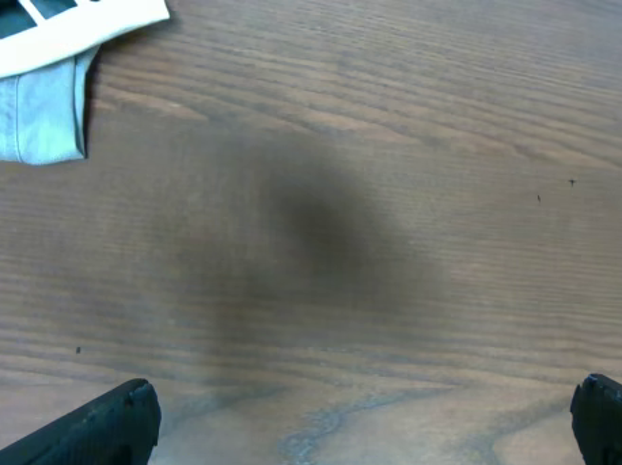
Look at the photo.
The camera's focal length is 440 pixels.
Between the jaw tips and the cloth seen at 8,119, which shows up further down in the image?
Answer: The jaw tips.
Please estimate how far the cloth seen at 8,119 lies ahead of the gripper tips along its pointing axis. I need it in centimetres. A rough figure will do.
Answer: Approx. 20 cm.
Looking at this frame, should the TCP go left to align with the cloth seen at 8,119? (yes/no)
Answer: yes
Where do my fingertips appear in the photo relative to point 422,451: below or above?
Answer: Above.
